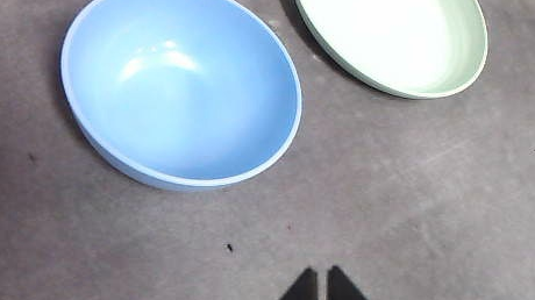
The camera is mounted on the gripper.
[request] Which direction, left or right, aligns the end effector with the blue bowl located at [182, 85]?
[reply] From what I can see, left.
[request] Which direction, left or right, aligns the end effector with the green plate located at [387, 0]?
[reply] From what I can see, right.
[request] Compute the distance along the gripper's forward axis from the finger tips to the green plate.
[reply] 41.0 centimeters in the pointing direction.
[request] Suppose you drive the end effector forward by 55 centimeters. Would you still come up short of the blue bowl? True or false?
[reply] false
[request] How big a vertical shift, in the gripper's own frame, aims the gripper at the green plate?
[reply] 3.5 centimeters up.
